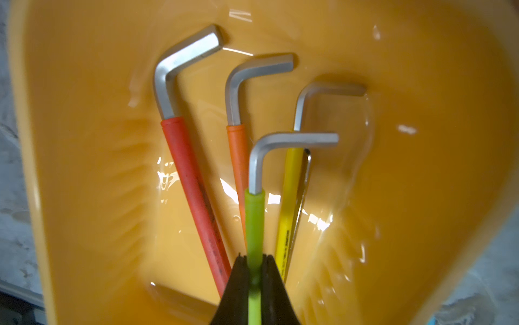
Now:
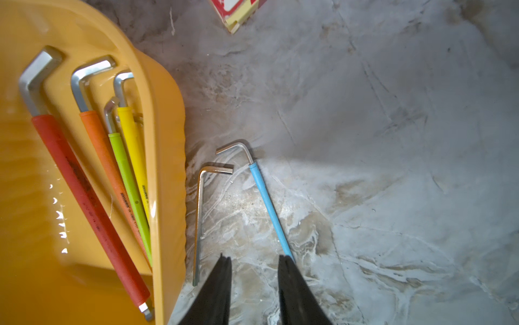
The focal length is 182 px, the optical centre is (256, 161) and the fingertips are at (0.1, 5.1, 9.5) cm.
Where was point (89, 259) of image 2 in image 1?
[175, 282]
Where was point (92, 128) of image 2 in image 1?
[238, 148]
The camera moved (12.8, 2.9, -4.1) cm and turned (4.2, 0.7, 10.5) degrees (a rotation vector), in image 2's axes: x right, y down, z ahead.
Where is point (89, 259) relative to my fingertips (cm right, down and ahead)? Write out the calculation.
Match in image 1: (175, 282)
Lens distortion: small
Without the rotation = (175, 282) rotated by (-4.2, -0.7, -10.5) degrees = (194, 317)
Shift in x = 194 − 89 = 105 px
Pixels from centre = 194 − 256 = -62 px
Depth = (focal length × move right − pixels from centre × move ahead) / shift = (182 × 12.8 − (-62) × (-4.1)) / 105 = (2329.6 − 254.2) / 105 = 2075.4 / 105 = 19.8 cm
Right of the camera ≈ -18.1 cm
Down from the camera ≈ 9.9 cm
From the fingertips = (right, down, depth) − fingertips = (-18.1, 9.9, 19.8) − (0.1, 5.1, 9.5) = (-18.2, 4.8, 10.3) cm
If I closed now, would that point be between the fingertips? no
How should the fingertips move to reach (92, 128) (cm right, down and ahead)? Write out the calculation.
Match in image 1: (238, 148)
Lens distortion: small
Without the rotation = (238, 148) rotated by (-4.2, -0.7, -10.5) degrees = (235, 165)
Shift in x = 235 − 92 = 143 px
Pixels from centre = 235 − 256 = -21 px
Depth = (focal length × move right − pixels from centre × move ahead) / shift = (182 × 12.8 − (-21) × (-4.1)) / 143 = (2329.6 − 86.1) / 143 = 2243.5 / 143 = 15.7 cm
Right of the camera ≈ -14.1 cm
Down from the camera ≈ -2.7 cm
From the fingertips = (right, down, depth) − fingertips = (-14.1, -2.7, 15.7) − (0.1, 5.1, 9.5) = (-14.2, -7.8, 6.2) cm
If I closed now, would that point be between the fingertips? no
